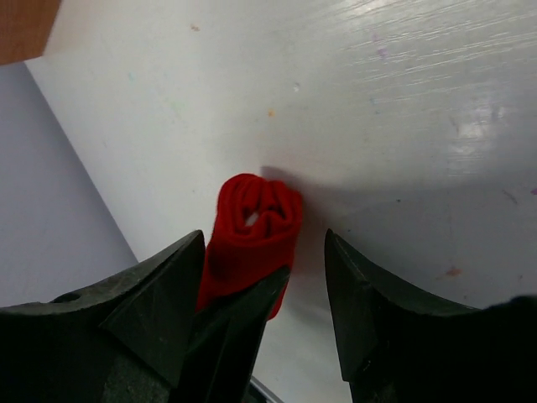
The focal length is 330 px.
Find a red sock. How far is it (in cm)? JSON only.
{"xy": [247, 251], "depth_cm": 14.3}
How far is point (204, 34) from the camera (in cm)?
14.8
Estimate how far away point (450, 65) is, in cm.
8.2
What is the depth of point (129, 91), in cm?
24.7
